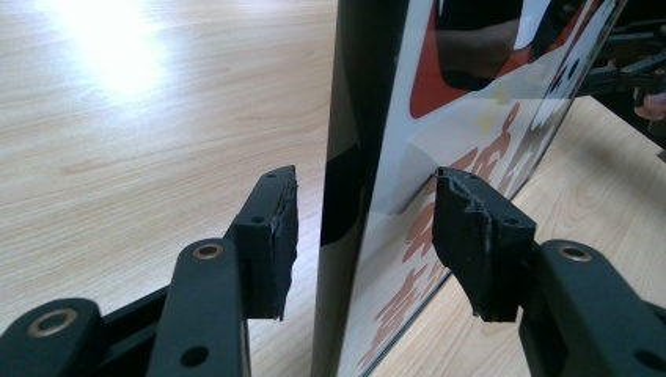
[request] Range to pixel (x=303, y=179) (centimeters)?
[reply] 24.7cm
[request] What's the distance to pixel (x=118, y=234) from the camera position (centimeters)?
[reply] 18.6cm
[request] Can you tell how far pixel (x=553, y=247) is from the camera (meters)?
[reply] 0.070m
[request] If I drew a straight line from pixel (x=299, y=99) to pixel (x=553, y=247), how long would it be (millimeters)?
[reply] 257mm
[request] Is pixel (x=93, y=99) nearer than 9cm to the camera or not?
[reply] nope
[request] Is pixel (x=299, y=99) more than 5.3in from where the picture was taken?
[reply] yep
